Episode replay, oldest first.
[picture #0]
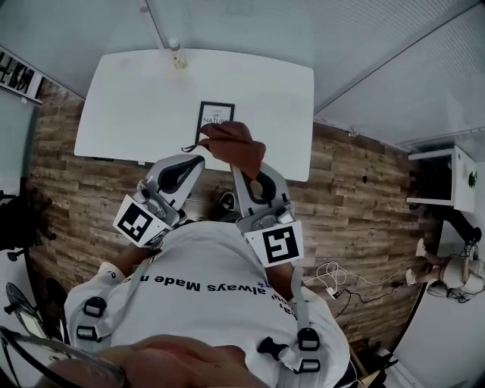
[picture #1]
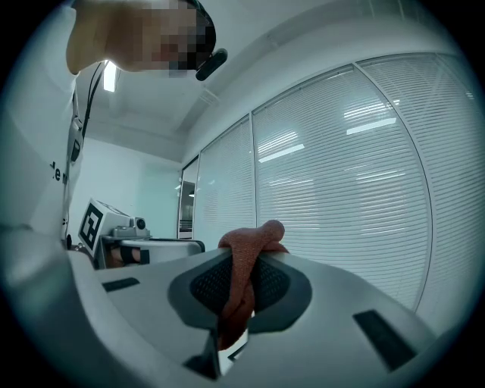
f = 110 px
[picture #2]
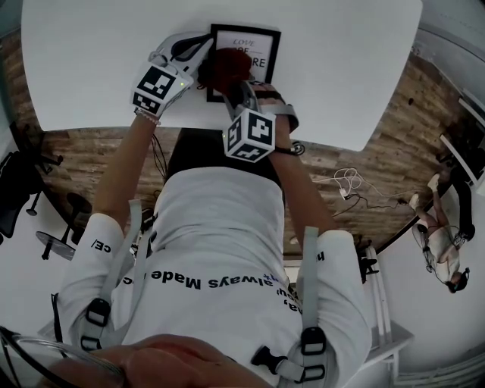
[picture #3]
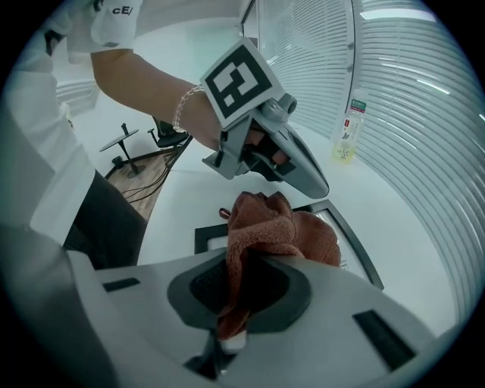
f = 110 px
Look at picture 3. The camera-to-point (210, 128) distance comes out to 12.2 centimeters.
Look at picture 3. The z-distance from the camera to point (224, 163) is 15.5 centimeters.
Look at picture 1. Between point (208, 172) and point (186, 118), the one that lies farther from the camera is point (186, 118).
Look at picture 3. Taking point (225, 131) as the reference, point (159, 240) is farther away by 2.7 centimeters.
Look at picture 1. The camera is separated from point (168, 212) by 206.0 centimeters.
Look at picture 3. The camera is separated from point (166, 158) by 211.3 centimeters.
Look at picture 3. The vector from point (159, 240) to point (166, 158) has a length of 261.4 centimeters.
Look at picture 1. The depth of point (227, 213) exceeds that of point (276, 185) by 30.3 centimeters.
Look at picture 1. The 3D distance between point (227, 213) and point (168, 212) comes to 167.5 centimeters.
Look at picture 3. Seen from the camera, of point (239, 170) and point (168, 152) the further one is point (168, 152).
